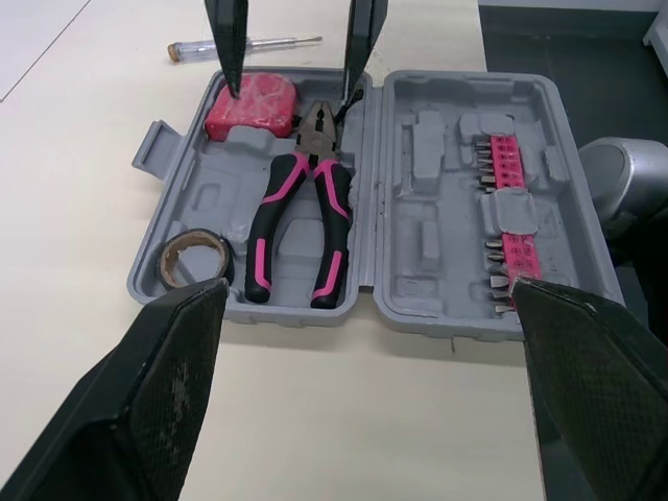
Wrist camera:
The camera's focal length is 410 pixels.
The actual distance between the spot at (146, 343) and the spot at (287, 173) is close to 19.3 centimetres.
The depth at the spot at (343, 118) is 28.7 centimetres.
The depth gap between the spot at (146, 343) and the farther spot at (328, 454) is 11.7 centimetres.
